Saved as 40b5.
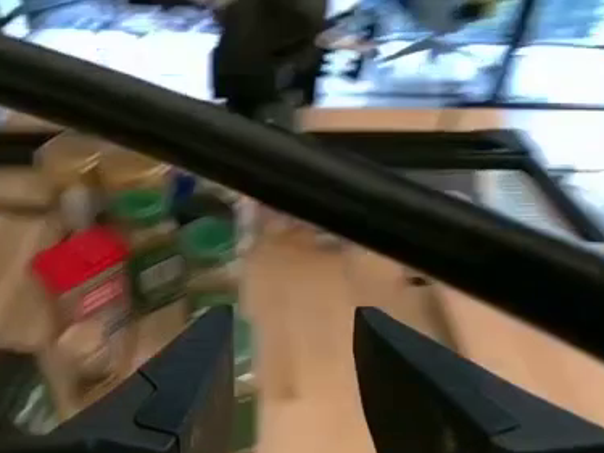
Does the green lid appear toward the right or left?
left
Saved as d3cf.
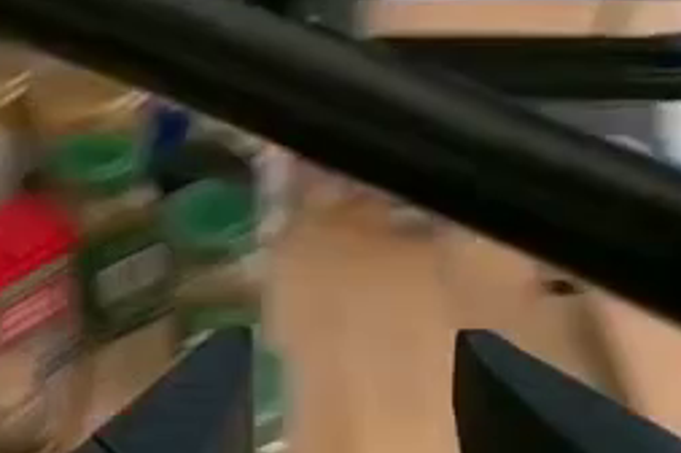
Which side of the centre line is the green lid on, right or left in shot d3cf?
left
